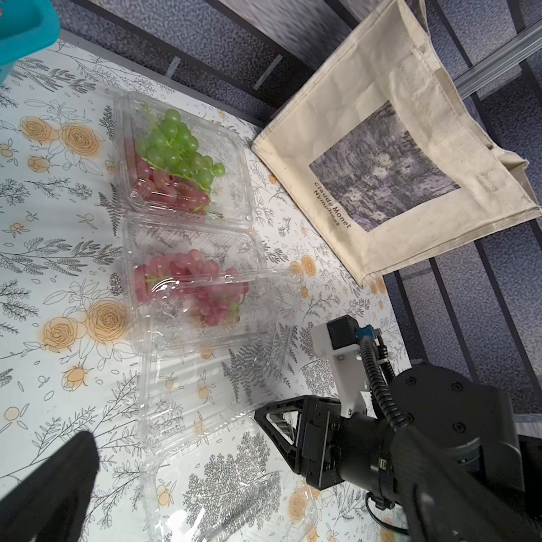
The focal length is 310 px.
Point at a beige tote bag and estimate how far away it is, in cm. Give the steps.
Pixel: (397, 175)
Edges: (322, 65), (457, 246)
Span in pixels = √((457 − 322)² + (246 − 65)²) = 226 px
Actual span ≈ 34.6 cm
Depth = focal length × actual span ÷ span in pixels = 310 × 34.6 ÷ 226 = 47.5 cm
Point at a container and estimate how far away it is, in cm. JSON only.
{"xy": [162, 187], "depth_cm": 33.6}
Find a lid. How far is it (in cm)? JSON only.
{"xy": [223, 490], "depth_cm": 32.2}
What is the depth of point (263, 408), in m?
0.330
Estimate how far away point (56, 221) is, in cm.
30.0
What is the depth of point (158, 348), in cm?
32.5
